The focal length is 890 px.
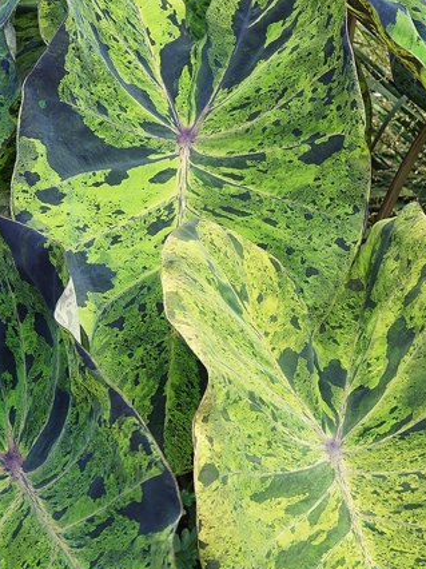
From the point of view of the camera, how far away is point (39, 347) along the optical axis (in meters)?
0.92

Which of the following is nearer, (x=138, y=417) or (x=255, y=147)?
(x=138, y=417)

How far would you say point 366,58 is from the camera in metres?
1.96

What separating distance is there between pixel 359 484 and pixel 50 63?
0.60m

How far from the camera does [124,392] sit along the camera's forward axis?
107cm

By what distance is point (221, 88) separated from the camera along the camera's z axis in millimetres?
1167

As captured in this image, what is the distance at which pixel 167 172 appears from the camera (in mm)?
1135

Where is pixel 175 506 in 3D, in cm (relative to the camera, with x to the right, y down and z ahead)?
(-3, 19, 75)

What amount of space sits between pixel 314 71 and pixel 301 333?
335 millimetres

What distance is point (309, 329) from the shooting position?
1.06 meters

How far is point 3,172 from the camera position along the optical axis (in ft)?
4.34

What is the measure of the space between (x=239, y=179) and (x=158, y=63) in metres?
0.18

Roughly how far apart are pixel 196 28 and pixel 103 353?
0.62m

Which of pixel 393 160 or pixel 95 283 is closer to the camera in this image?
pixel 95 283

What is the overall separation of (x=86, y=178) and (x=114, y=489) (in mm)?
433

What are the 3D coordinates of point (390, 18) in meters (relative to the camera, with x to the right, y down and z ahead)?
(0.20, -0.30, 1.01)

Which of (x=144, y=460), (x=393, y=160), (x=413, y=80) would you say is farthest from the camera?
(x=393, y=160)

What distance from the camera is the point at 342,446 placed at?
3.23 feet

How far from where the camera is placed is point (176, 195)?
113 cm

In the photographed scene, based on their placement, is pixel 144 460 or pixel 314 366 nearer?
pixel 144 460

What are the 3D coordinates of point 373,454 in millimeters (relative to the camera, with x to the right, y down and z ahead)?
(179, 190, 984)

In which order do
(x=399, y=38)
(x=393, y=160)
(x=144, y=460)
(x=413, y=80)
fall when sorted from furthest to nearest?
1. (x=393, y=160)
2. (x=413, y=80)
3. (x=399, y=38)
4. (x=144, y=460)

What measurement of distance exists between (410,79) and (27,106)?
618 millimetres
